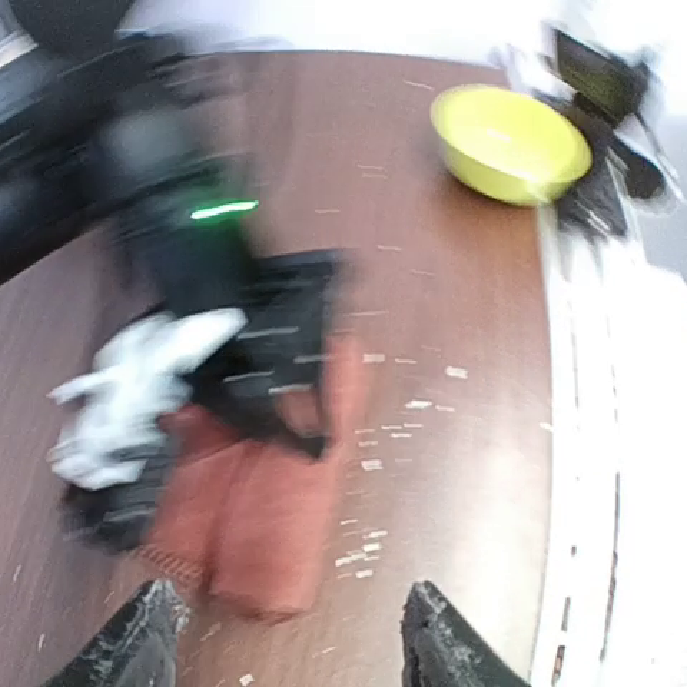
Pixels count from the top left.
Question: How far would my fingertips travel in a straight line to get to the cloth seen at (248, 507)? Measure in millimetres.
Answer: ~147 mm

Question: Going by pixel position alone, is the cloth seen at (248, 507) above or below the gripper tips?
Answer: above

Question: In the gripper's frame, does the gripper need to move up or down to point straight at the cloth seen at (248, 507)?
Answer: down

